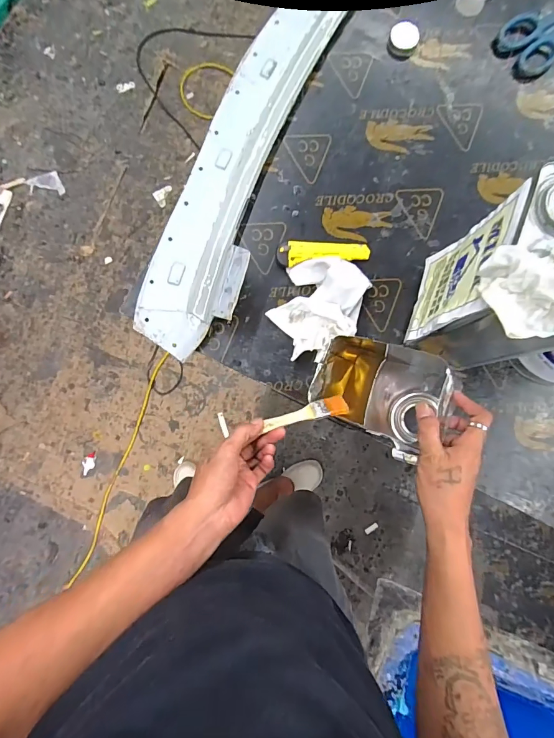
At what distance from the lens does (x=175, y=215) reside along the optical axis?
57.1cm

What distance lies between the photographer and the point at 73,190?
1.470m

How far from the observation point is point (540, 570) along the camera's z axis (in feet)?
4.542

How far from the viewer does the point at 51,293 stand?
55.51 inches

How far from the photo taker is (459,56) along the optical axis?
2.101ft

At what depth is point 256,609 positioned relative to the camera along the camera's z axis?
1.055 feet

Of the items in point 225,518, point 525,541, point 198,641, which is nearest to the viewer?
point 198,641

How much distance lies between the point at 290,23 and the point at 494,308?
609 mm

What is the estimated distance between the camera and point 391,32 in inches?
24.73

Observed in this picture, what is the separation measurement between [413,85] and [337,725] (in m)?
0.829

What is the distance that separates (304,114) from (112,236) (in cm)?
109.2

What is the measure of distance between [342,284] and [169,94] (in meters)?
1.478

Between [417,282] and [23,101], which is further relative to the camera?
[23,101]

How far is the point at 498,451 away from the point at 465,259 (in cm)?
31.7

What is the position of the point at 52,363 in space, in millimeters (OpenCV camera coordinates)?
(-834, -22, 1397)

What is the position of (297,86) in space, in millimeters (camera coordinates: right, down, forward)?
(34, -459, 611)

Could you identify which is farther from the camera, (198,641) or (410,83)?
(410,83)

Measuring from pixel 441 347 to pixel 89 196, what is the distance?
1.485 meters

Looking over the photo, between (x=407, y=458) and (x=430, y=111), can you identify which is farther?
(x=430, y=111)

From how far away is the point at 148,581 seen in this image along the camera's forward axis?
337mm

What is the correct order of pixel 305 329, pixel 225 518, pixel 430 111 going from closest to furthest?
pixel 225 518
pixel 305 329
pixel 430 111

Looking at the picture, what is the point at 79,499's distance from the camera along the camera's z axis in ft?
4.456

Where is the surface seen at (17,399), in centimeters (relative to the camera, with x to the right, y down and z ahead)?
(-96.0, 11.1, 138.8)
